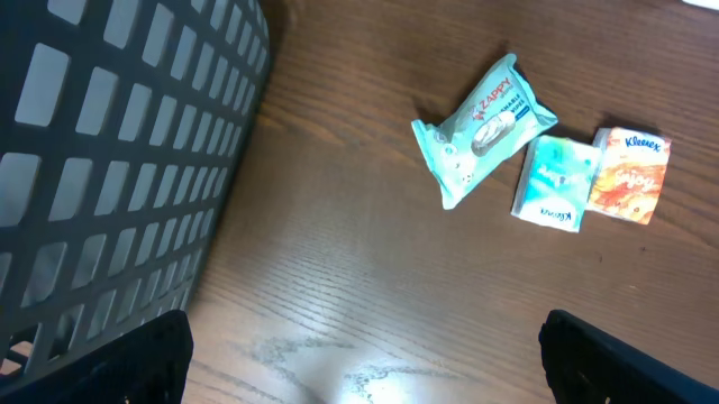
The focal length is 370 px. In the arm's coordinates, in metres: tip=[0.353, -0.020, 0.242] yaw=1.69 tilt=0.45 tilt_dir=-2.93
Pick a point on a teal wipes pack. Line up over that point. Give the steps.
Teal wipes pack: pixel (500, 118)
Where the gripper would land: (374, 236)
Error right in the image ≈ 0.103 m
Error up in the image ≈ 0.101 m
Image right, in the arm's axes = (cos(yaw), sin(yaw)) = (cos(1.69), sin(1.69)) = (-0.119, 0.993)
Image up, in the arm's axes = (-sin(yaw), cos(yaw)) = (-0.993, -0.119)
Move = error right * image right + error up * image up = 0.103 * (-0.119, 0.993) + 0.101 * (-0.993, -0.119) = (-0.113, 0.090) m
New position = tip + move = (0.353, -0.020) + (-0.113, 0.090) = (0.240, 0.070) m
Length of the move = sqrt((-0.113)^2 + 0.090^2) = 0.144 m
Lined up before the move (within 0.02 m)? 0.144 >= 0.02, so no
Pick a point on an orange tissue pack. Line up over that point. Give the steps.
Orange tissue pack: pixel (633, 170)
Where the gripper would land: (374, 236)
Error right in the image ≈ 0.213 m
Error up in the image ≈ 0.061 m
Image right, in the arm's axes = (cos(yaw), sin(yaw)) = (cos(1.69), sin(1.69)) = (-0.119, 0.993)
Image up, in the arm's axes = (-sin(yaw), cos(yaw)) = (-0.993, -0.119)
Move = error right * image right + error up * image up = 0.213 * (-0.119, 0.993) + 0.061 * (-0.993, -0.119) = (-0.086, 0.204) m
New position = tip + move = (0.353, -0.020) + (-0.086, 0.204) = (0.267, 0.184) m
Length of the move = sqrt((-0.086)^2 + 0.204^2) = 0.221 m
Lined up before the move (within 0.02 m)? 0.221 >= 0.02, so no
